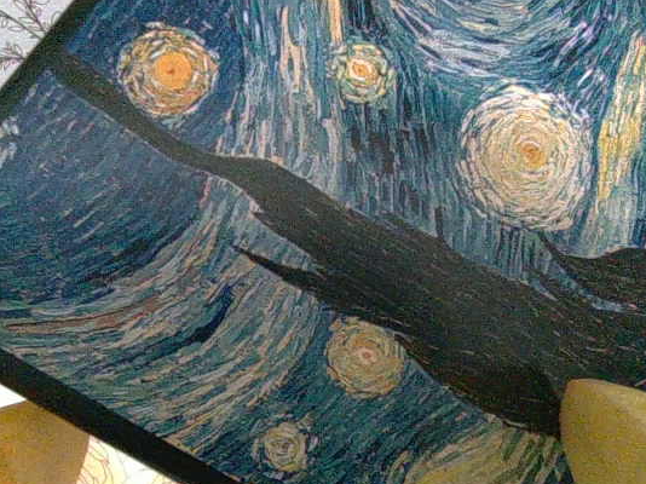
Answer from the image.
Along the camera's viewing axis, the spot at [277, 50] is 10.0 cm out.
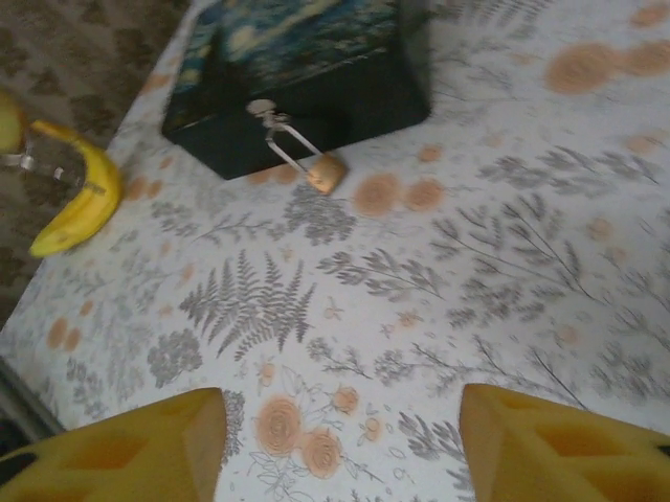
Along the camera's viewing axis, the spot at [185, 288] is 41.0 cm out.
